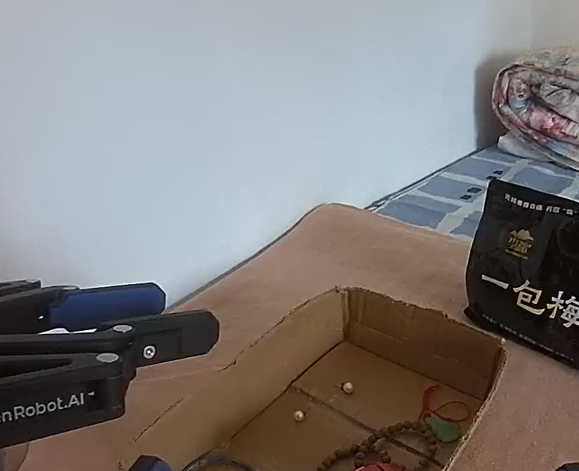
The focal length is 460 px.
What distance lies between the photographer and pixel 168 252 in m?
0.534

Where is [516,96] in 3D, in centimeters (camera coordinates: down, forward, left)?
(-36.8, 102.2, -54.0)

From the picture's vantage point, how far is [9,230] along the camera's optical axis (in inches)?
15.02

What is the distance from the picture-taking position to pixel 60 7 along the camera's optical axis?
0.362 meters

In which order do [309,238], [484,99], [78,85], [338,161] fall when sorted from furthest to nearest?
[484,99] → [338,161] → [309,238] → [78,85]

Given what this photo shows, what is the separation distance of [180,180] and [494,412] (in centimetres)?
40.7

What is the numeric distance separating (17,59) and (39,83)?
0.034 m

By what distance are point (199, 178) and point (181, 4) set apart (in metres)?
0.209

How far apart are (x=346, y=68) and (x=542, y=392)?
1.786 feet

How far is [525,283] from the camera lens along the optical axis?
1.311 ft

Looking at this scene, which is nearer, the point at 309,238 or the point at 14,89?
the point at 14,89

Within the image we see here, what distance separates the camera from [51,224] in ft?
1.365

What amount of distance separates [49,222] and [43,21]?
0.194 m

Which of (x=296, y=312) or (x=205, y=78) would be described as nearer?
(x=296, y=312)

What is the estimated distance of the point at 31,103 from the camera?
1.218 ft

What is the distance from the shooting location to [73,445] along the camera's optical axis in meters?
0.353

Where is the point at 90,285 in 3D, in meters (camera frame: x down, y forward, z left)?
(0.044, 0.462, 0.213)

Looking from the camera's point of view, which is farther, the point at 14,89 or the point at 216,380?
the point at 14,89

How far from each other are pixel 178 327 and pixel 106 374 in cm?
5.6

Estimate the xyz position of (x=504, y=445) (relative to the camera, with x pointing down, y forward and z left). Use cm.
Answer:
(15.9, 30.5, -16.5)

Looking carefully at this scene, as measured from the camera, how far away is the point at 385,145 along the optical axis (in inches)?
32.75

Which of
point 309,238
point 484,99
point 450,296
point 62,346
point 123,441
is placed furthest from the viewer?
point 484,99

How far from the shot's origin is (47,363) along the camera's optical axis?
118 millimetres
